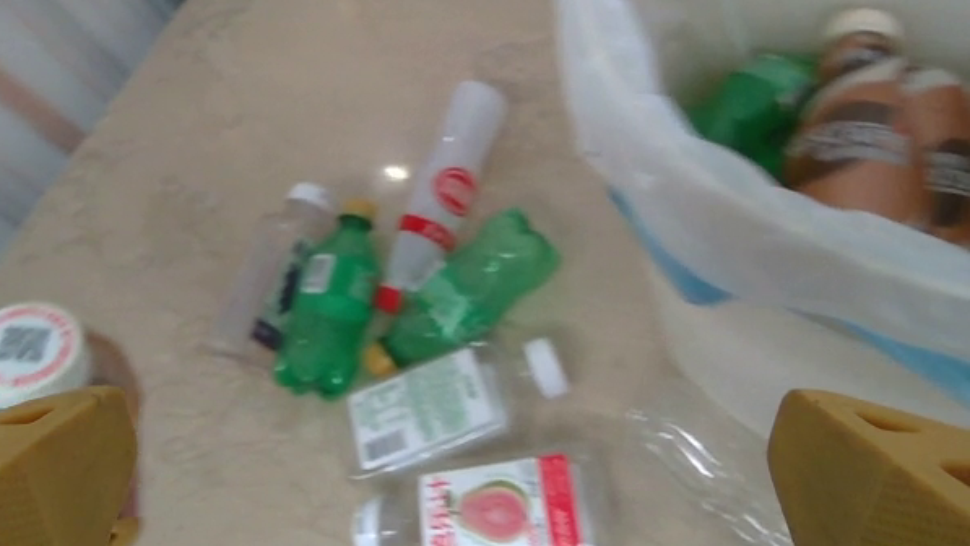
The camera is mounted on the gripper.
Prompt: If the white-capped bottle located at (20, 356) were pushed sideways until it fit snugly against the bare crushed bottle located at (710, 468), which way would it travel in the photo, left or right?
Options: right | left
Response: right

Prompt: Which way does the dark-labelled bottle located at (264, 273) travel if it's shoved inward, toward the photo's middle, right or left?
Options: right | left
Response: right

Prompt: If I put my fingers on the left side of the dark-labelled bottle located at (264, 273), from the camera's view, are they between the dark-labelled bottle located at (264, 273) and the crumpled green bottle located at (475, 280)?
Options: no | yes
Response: no

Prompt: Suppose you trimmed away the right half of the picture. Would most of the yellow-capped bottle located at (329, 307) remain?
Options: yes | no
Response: yes

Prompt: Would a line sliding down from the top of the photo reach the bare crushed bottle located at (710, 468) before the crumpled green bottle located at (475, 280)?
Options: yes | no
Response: no

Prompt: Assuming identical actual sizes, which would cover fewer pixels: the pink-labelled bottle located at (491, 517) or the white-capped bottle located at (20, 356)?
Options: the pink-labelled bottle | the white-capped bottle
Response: the pink-labelled bottle

